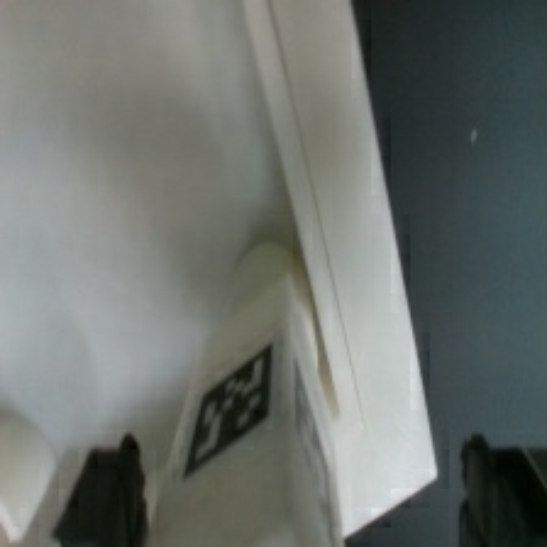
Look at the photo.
<question>How far away from the viewer does point (196, 213) sit (millimetres)? Use a full sentence.</question>
<answer>Relative to the camera, point (196, 213) sits at a depth of 147 millimeters.</answer>
<question>How much distance separates the camera from point (299, 313) (millimetres)? Use a full sentence.</question>
<answer>Point (299, 313) appears at a camera distance of 119 millimeters.</answer>
<question>So which is further, point (326, 418) or point (279, 423)? Use a full sentence.</question>
<answer>Comparing point (326, 418) with point (279, 423), the object at greater depth is point (326, 418).</answer>
<question>So is point (69, 62) further from the camera than 300 millimeters, would you say? Reply YES or NO.</question>
<answer>NO</answer>
